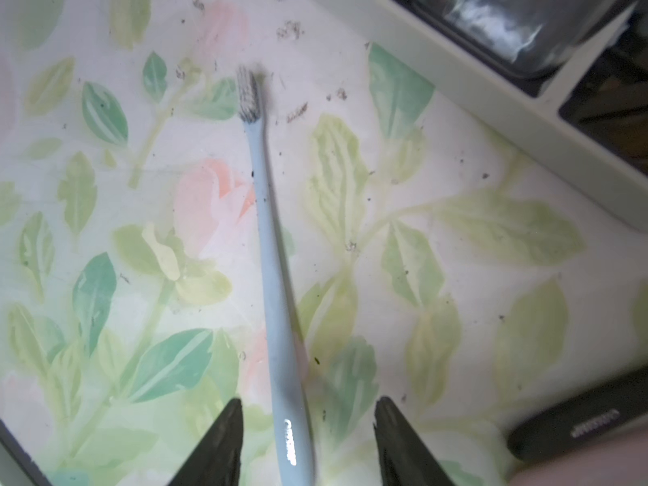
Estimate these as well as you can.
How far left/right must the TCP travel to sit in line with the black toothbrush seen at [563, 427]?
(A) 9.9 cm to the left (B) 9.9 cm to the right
B
